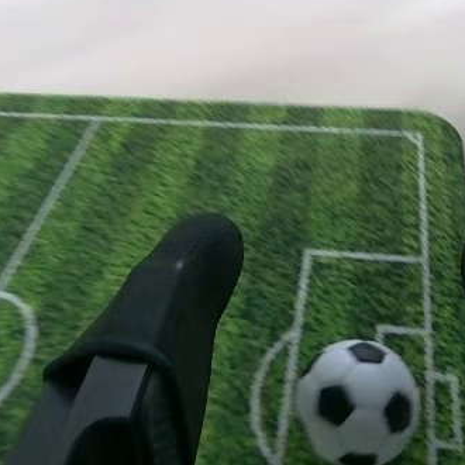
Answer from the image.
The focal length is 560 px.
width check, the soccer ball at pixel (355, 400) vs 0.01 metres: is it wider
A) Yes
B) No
A
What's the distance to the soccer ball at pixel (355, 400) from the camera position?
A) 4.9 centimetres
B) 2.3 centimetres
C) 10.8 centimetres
C
